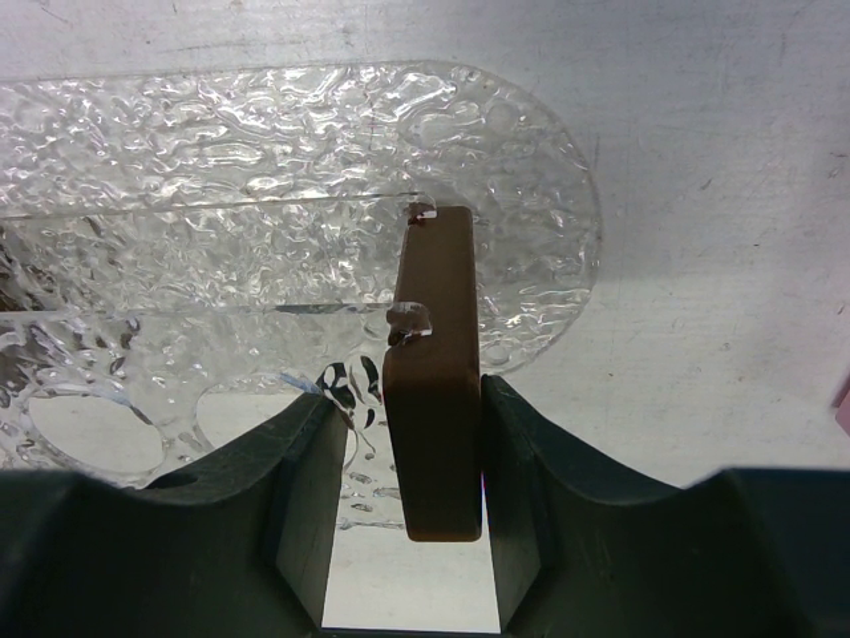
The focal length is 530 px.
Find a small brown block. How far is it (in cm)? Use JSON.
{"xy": [432, 378], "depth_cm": 10.4}
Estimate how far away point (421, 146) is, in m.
0.158
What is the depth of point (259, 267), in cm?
18.2
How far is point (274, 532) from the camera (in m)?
0.068
